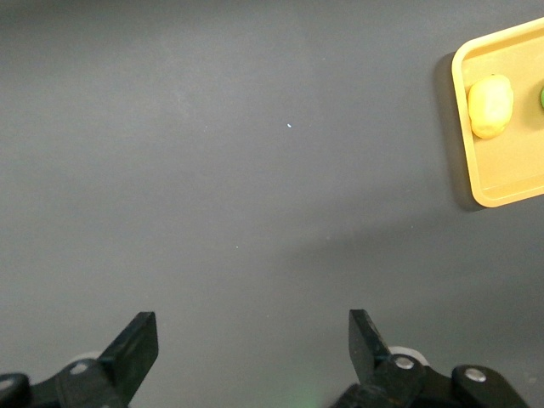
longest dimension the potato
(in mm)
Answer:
92
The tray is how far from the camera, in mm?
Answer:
550
